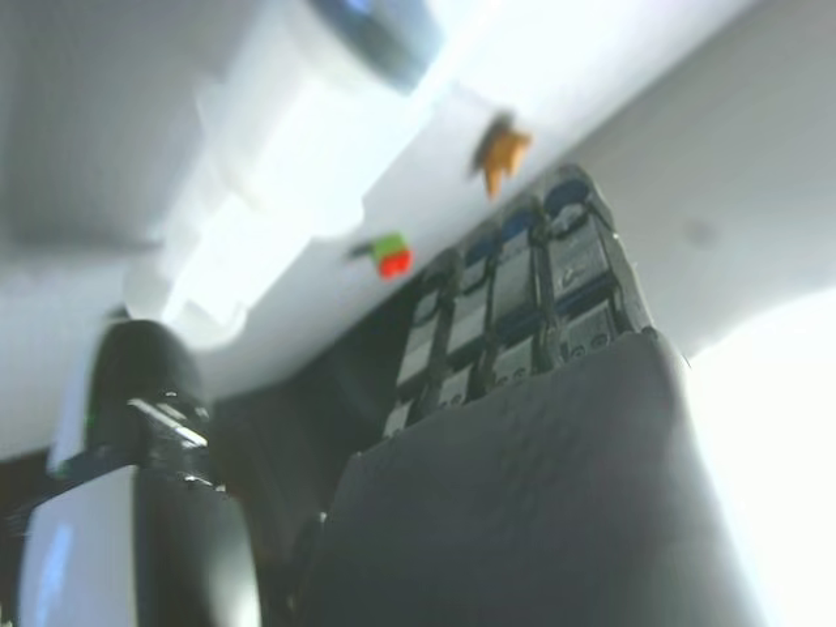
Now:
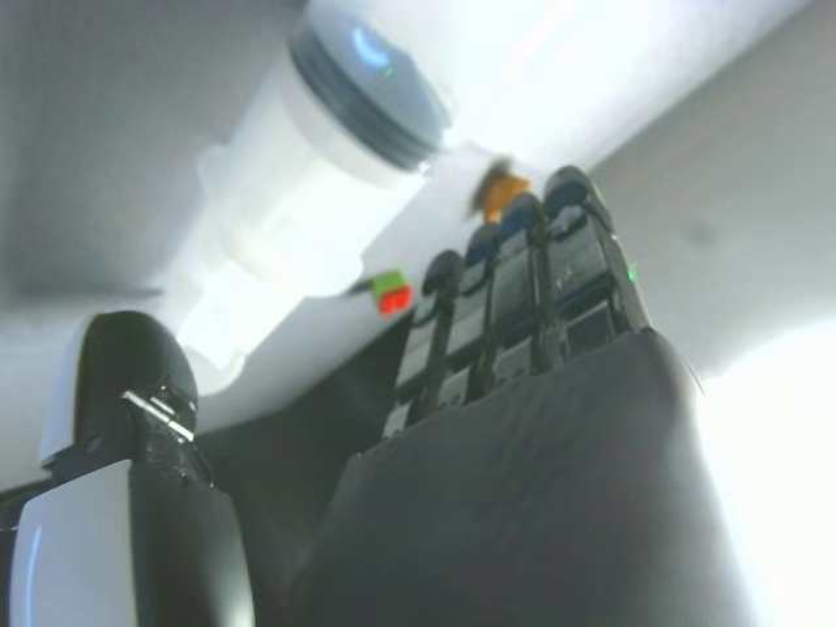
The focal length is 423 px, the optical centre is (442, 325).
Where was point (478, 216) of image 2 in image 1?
[480, 176]
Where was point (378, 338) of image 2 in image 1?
[379, 309]
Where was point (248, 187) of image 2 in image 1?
[247, 114]
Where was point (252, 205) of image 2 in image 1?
[251, 133]
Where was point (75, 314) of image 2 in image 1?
[74, 267]
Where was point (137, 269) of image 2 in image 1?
[137, 220]
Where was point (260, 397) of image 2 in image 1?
[263, 368]
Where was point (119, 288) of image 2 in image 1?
[119, 240]
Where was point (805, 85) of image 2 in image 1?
[812, 40]
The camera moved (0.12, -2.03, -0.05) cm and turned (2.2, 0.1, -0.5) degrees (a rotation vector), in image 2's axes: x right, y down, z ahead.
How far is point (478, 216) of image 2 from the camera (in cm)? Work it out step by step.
Match in image 1: (480, 176)
Lens distortion: small
Corrected for the turn = (480, 176) rotated by (-2.2, -0.1, 0.5) degrees = (480, 194)
Parallax in y = 194 − 216 = -22 px
Pixels from centre = 194 − 325 = -131 px
Depth = (focal length × move down − pixels from centre × move ahead) / parallax = (423 × (-2.03) − (-131) × (-0.05)) / (-22) = (-858.69 − 6.55) / (-22) = -865.24 / (-22) = 39.3 cm
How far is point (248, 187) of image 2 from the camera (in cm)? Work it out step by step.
Match in image 1: (247, 114)
Lens distortion: small
Corrected for the turn = (247, 114) rotated by (-2.2, -0.1, 0.5) degrees = (251, 132)
Parallax in y = 132 − 187 = -55 px
Pixels from centre = 132 − 325 = -193 px
Depth = (focal length × move down − pixels from centre × move ahead) / parallax = (423 × (-2.03) − (-193) × (-0.05)) / (-55) = (-858.69 − 9.65) / (-55) = -868.34 / (-55) = 15.8 cm
